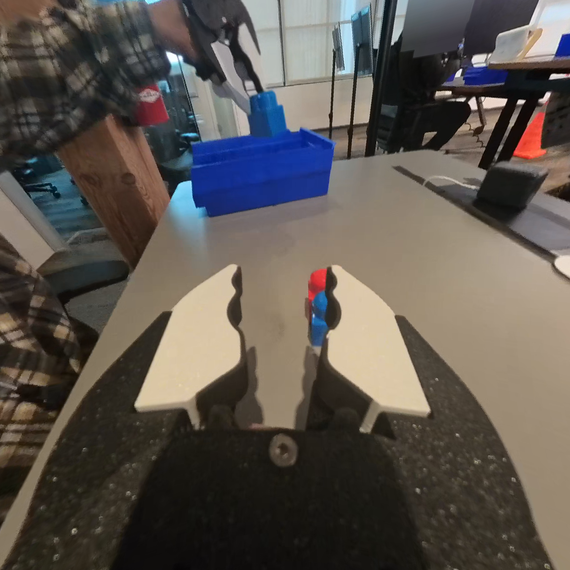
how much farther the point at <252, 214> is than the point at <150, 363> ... 16.8 inches
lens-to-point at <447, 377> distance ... 2.7 inches
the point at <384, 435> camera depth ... 2.4 inches
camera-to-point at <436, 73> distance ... 69.2 inches
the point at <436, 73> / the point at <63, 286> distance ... 100.1 inches
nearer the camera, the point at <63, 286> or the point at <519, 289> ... the point at <519, 289>
